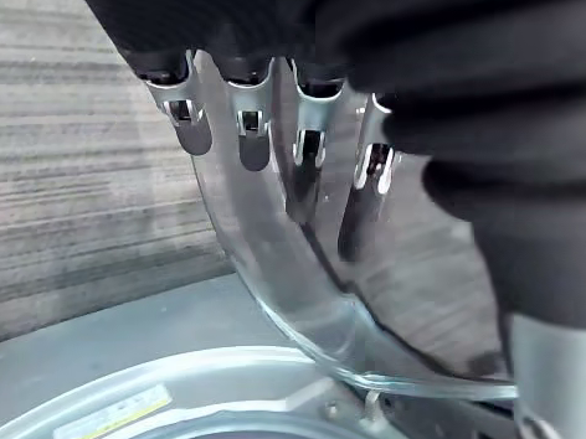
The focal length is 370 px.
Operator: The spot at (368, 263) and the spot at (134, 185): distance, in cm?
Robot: around 44.1 cm
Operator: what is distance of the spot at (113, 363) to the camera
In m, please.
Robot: around 0.360 m
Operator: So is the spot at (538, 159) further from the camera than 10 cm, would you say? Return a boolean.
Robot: false
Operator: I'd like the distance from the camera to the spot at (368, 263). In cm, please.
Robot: around 19.9 cm
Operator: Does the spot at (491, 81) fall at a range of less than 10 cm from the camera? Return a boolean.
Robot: true
